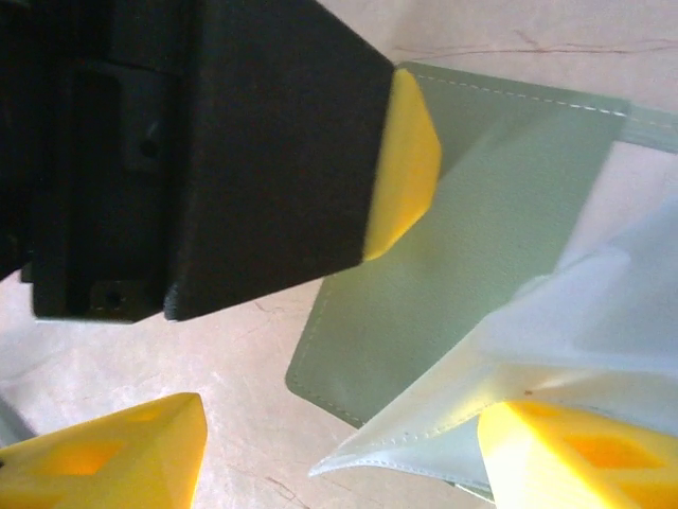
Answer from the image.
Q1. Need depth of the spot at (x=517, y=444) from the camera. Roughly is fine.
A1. Approximately 7cm

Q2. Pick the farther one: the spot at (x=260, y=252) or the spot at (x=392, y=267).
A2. The spot at (x=392, y=267)

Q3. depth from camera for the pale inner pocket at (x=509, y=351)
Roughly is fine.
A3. Approximately 11cm

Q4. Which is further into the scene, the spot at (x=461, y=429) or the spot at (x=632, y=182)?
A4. The spot at (x=461, y=429)

